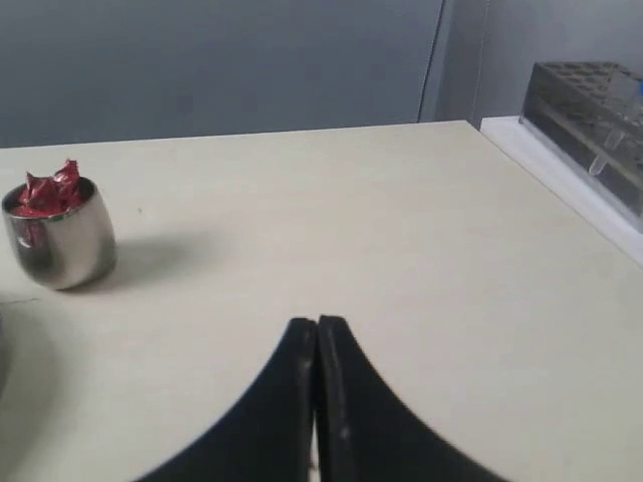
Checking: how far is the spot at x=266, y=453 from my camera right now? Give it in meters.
0.064 meters, roughly.
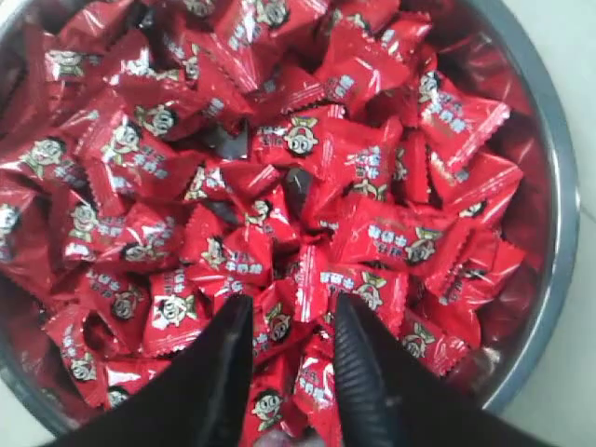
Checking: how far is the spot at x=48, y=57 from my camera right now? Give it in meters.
0.172 meters, roughly.
